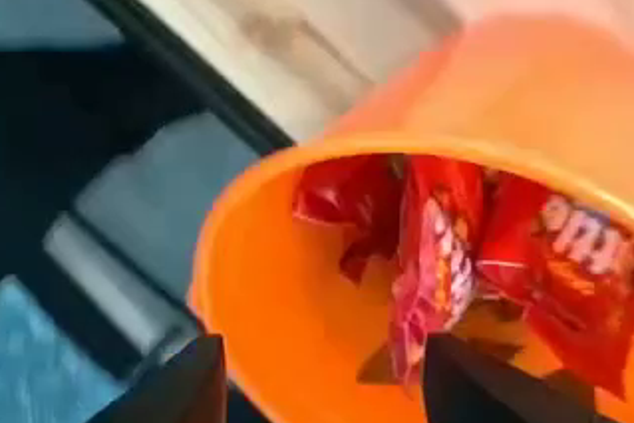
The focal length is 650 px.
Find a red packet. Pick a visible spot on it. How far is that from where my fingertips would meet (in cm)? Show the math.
Where the fingertips would meet: pixel (335, 360), depth: about 10.9 cm
Red packet: pixel (444, 199), depth: about 17.6 cm
Ahead = object depth - fingertip depth = 17.6 - 10.9 = 6.7 cm
Right of the fingertips: about 3.6 cm
Down from the fingertips: about -3.2 cm
Distance = sqrt(ahead^2 + right^2 + down^2) = sqrt(6.7^2 + 3.6^2 + (-3.2)^2) = 8.3 cm
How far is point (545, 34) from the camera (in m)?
0.202
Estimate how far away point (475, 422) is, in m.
0.085
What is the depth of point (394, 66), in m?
0.249
